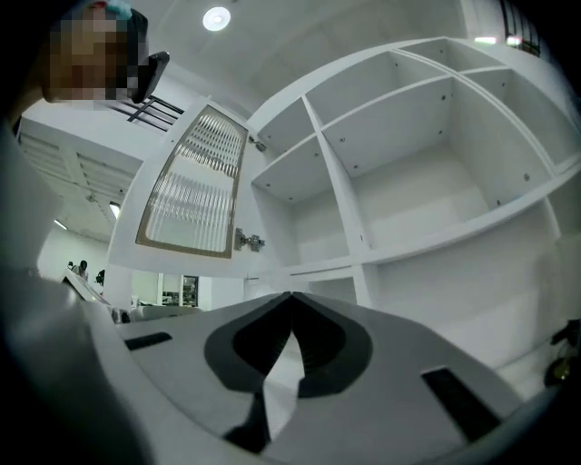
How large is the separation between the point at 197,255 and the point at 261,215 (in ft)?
0.78

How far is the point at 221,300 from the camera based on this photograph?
3.254 ft

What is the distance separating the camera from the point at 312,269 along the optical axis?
22.5cm

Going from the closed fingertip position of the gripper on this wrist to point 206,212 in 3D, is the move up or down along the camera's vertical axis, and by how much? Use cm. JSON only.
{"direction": "up", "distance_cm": 9.7}

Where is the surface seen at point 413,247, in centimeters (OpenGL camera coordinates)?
(15.5, -2.2, -14.1)

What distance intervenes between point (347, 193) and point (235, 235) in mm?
285

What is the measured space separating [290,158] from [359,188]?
253mm

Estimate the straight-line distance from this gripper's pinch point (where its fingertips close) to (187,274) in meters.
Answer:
0.24

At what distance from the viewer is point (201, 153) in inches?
12.72

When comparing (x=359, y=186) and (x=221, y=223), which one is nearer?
(x=221, y=223)

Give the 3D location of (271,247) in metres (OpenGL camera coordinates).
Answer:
(-0.065, -0.056, -0.441)

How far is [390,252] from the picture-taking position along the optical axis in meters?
0.16

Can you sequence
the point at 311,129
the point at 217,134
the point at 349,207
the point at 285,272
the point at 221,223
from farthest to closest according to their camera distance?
the point at 311,129
the point at 217,134
the point at 221,223
the point at 285,272
the point at 349,207

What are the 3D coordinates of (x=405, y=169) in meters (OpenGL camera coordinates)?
(0.359, 0.192, -0.340)

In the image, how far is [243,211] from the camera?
39.2cm

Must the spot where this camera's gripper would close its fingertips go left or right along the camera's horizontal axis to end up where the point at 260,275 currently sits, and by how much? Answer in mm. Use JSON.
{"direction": "left", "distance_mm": 64}

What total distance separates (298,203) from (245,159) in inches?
11.10

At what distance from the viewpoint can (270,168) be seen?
1.313 ft

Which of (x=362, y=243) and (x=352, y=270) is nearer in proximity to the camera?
(x=352, y=270)

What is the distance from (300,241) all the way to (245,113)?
4212 mm

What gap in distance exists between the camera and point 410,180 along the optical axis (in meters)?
0.33

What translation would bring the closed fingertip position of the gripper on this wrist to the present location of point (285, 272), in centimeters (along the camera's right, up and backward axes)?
(-0.5, -2.9, -15.4)

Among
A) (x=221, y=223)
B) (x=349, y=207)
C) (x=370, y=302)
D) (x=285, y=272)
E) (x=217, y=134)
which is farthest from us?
(x=217, y=134)

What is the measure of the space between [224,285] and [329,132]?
3.815 ft

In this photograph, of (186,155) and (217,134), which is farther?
(217,134)

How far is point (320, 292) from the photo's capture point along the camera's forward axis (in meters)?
0.44

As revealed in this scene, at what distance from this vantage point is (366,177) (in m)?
0.42
